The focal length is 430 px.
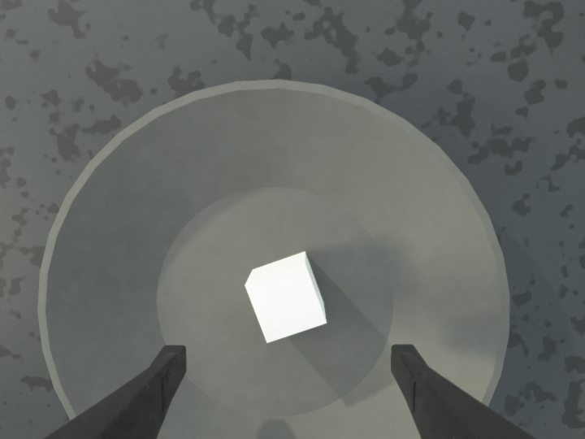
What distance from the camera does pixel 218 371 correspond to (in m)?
0.181

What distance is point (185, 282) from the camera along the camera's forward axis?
17.6 cm

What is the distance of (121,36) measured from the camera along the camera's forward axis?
168 mm

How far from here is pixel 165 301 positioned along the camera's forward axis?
0.177 m

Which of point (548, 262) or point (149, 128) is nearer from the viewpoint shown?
point (149, 128)

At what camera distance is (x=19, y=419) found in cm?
19.0

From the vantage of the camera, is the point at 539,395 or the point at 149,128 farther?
the point at 539,395

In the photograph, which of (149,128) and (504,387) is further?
(504,387)

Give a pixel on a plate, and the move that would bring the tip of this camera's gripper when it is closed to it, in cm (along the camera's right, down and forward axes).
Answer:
[245,210], offset (-1.8, -5.4, 1.7)

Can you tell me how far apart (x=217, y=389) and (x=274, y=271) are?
0.064m

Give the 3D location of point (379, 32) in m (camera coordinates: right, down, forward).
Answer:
(0.034, -0.073, 0.166)

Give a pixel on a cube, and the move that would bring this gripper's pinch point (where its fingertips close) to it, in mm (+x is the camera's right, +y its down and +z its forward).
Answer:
[286,297], offset (-1, -22, -2)

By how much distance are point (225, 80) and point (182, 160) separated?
0.123ft

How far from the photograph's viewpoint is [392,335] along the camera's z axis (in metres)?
0.176

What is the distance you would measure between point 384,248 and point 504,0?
10.6 cm

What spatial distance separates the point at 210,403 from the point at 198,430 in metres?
0.011

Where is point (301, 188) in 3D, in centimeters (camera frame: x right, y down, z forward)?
(0.3, -1.2, 17.0)

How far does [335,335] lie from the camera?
0.582 ft

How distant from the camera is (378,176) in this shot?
0.160m
